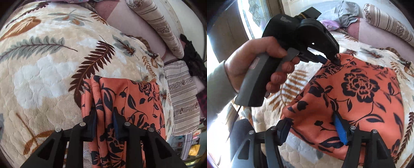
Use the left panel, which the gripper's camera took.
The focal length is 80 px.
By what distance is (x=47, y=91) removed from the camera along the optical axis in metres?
0.103

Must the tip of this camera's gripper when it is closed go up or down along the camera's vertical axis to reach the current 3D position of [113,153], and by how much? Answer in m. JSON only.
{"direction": "down", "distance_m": 0.053}

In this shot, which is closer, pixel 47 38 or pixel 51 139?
pixel 51 139

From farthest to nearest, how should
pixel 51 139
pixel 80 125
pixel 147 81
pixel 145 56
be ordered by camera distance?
pixel 145 56, pixel 147 81, pixel 80 125, pixel 51 139

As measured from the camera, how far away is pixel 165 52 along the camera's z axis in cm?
53.9

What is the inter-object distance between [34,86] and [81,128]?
3.89 inches

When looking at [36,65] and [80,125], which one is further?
[36,65]

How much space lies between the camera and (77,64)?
149 mm

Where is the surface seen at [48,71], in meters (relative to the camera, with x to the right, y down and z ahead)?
(-0.095, -0.031, 0.111)

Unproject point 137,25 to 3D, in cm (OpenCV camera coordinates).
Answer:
(21.5, -39.4, 34.3)

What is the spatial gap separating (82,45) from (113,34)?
19.9 cm

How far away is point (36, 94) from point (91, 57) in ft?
0.454

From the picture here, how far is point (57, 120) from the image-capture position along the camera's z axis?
0.097 meters

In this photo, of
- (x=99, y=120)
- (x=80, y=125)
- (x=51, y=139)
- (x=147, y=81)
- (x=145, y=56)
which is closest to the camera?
(x=51, y=139)

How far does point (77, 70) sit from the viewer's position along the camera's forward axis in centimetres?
14.6

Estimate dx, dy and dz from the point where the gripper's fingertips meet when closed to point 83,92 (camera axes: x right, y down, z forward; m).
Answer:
(-0.035, -0.028, 0.010)

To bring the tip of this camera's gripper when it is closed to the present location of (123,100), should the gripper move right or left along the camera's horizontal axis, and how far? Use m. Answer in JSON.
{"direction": "right", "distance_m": 0.033}

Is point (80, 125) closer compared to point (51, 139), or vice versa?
point (51, 139)

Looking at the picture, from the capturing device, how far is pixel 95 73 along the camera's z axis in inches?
6.65

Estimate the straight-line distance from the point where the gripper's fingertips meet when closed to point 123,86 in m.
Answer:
0.052

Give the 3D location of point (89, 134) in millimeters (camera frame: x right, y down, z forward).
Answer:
(-14, 44, 67)

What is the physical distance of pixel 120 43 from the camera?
0.284 meters

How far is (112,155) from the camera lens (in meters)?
0.079

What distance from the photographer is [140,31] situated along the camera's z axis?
1.221 ft

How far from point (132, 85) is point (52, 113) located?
0.150 metres

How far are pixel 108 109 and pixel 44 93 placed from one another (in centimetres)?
10.1
